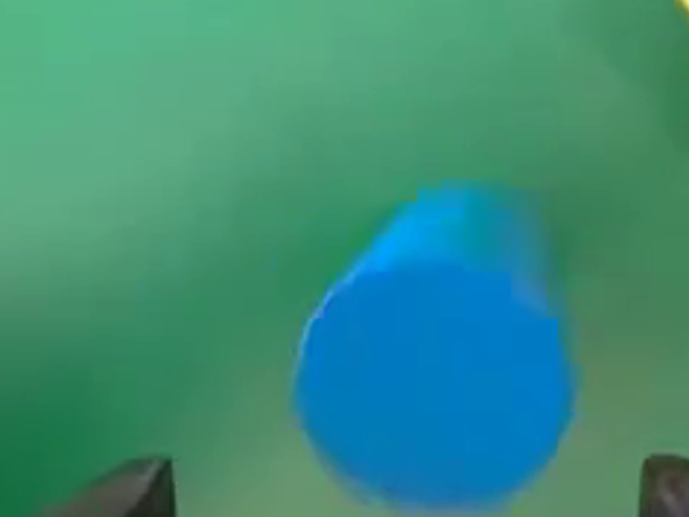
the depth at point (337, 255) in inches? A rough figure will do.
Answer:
6 inches.
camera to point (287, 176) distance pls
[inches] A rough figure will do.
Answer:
6 inches.
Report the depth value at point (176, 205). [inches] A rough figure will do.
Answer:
6 inches.
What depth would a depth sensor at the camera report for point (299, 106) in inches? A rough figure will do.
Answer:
6 inches.
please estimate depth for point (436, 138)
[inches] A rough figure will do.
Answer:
6 inches.
